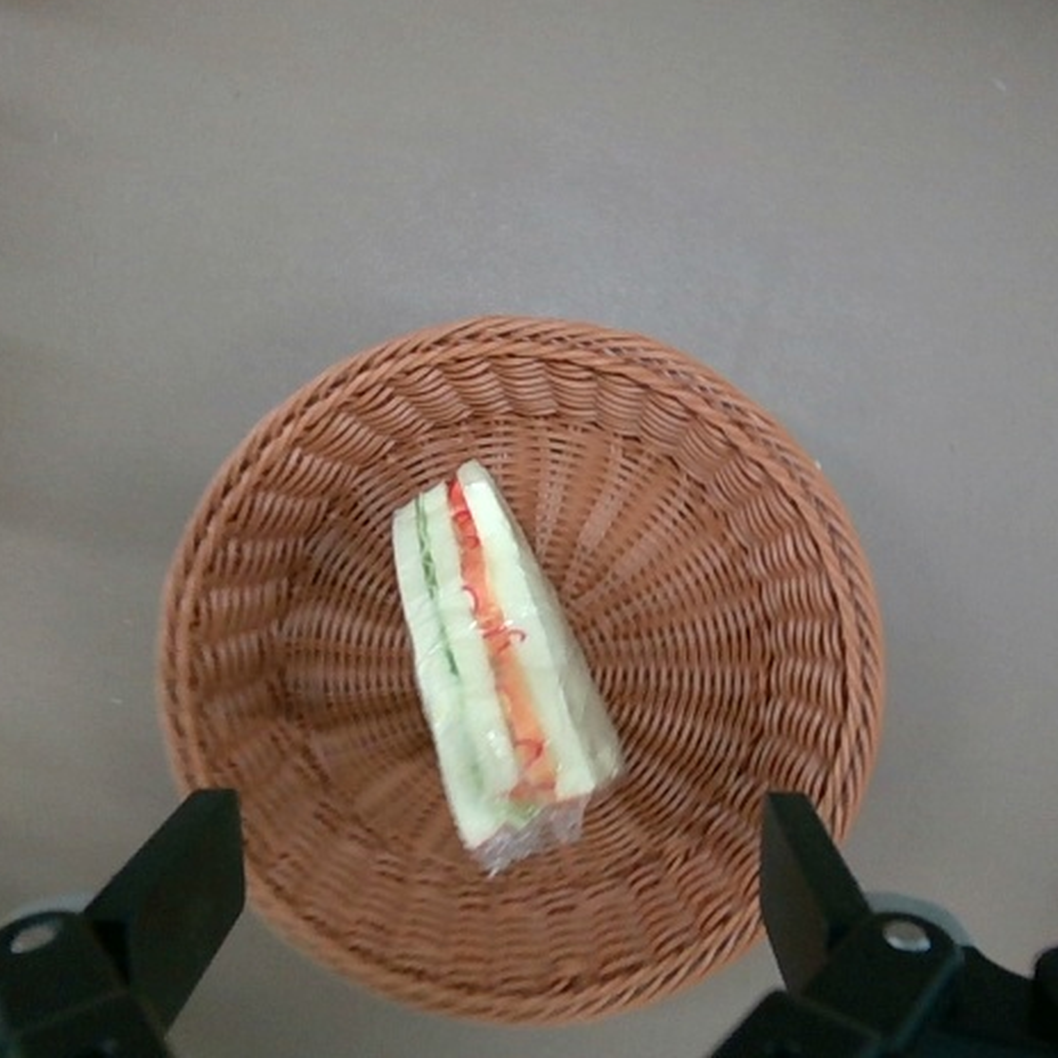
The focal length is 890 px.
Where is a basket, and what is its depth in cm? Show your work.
Position in the image: (692, 539)
Endpoints: (295, 942), (740, 395)
Apparent size = √((740 - 295)² + (942 - 395)²) = 705 px
Real size ≈ 28.8 cm
Depth = focal length · real size / apparent size = 890 · 28.8 / 705 = 36.4 cm
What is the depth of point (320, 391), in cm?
34.2
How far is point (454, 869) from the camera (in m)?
0.407
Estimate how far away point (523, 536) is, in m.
0.354
